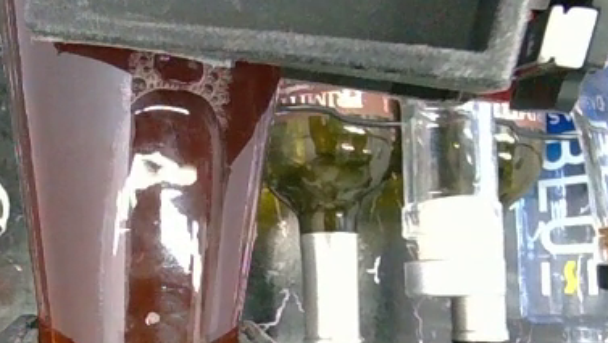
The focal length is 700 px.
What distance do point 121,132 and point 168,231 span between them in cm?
1.8

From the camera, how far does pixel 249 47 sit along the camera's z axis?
10.9 cm

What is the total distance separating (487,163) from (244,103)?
0.164 metres

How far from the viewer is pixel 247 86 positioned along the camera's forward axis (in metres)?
0.122

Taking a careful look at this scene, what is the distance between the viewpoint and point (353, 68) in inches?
4.14

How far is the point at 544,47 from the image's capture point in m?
0.126

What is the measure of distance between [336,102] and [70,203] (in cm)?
24.3

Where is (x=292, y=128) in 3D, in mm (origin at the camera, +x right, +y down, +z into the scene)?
(-7, -21, 353)

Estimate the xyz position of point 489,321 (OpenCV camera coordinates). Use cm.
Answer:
(9.6, 8.0, 39.2)

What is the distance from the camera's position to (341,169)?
357mm

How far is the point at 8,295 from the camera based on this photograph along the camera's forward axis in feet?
1.088

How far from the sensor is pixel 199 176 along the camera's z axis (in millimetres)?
118

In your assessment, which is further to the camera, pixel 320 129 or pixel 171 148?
pixel 320 129

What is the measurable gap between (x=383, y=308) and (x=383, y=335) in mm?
16

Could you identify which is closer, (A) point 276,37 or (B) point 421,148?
(A) point 276,37

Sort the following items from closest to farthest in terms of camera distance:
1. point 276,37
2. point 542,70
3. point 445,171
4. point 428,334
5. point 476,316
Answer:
point 276,37, point 542,70, point 445,171, point 476,316, point 428,334

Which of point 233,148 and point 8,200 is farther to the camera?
point 8,200

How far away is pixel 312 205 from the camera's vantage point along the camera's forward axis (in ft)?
1.182

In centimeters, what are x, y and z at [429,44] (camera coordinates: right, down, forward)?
(1.6, -1.7, 10.4)

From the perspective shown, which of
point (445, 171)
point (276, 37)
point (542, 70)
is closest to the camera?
point (276, 37)

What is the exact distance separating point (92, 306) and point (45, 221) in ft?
0.054

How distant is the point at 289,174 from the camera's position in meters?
0.361
